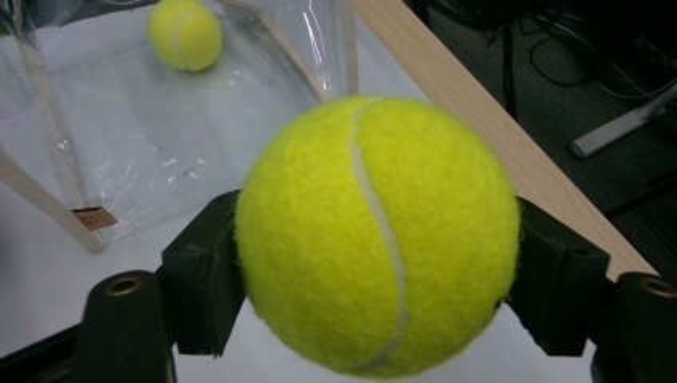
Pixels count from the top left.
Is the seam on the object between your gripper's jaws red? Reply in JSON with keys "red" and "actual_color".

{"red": false, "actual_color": "white"}

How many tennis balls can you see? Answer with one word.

Two

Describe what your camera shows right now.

A yellow-green tennis ball is held between two black gripper jaws above a white surface with a light wood edge. Behind it, another tennis ball sits in or on a clear plastic container with pale trim. Dark flooring and some cables are visible at the upper right.

Tell me if the yellow tennis ball @ 380,235 is beyond 4cm from the camera. Reply YES or NO.

YES

More than 4cm between the camera and the spot at pixel 478,185? Reply YES or NO.

YES

Compute the depth of the spot at pixel 253,291 in camera coordinates.

7.6cm

